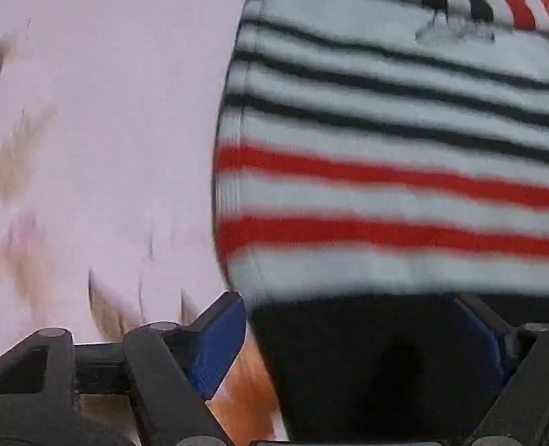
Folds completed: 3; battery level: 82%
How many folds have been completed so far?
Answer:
3 folds have been completed so far.
Say how far the pink bed sheet at (46,19) is from the surface at (206,118). I need it in centimetres. Just the number.
Answer:
12.1
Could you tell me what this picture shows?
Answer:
A blurry close-up from above shows a striped piece of fabric in white, black and red with a large dark section, lying on a pale pinkish patterned surface, with dark gripper fingers at the bottom corners.
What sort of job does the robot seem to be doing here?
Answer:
Probably handling or folding fabric
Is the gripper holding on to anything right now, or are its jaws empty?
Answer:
Nothing clearly held; jaws look open
Which of these is closer to the viewer: the surface at (156,354) or the spot at (451,135)?
Answer:
surface at (156,354)
How far into the scene is the pink bed sheet at (46,19), counting from the camera? I need it in centimetres. Just the number.
Answer:
24.6
closer one? the surface at (206,118) / the surface at (125,364)
Answer:
surface at (125,364)
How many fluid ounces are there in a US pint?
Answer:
There are 16 US fluid ounces in a US pint.
